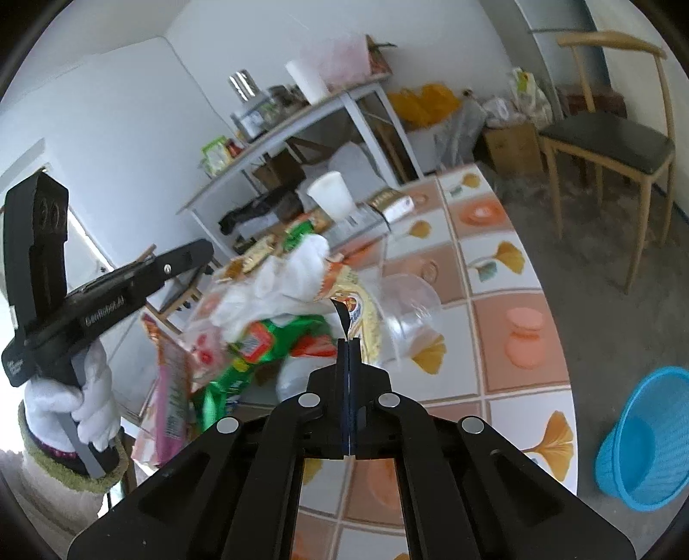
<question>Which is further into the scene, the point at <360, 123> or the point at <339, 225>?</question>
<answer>point at <360, 123></answer>
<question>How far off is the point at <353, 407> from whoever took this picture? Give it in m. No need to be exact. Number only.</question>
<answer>0.08</answer>
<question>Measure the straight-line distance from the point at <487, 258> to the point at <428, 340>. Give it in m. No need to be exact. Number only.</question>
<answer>0.12</answer>
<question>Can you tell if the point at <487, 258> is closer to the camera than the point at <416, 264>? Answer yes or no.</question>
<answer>yes</answer>
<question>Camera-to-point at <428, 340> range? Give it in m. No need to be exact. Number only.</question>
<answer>0.25</answer>
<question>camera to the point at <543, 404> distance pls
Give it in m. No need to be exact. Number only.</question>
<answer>0.15</answer>
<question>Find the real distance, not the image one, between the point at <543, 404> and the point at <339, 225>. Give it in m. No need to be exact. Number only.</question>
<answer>0.43</answer>
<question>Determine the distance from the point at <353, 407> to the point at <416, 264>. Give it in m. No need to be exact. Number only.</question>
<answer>0.28</answer>
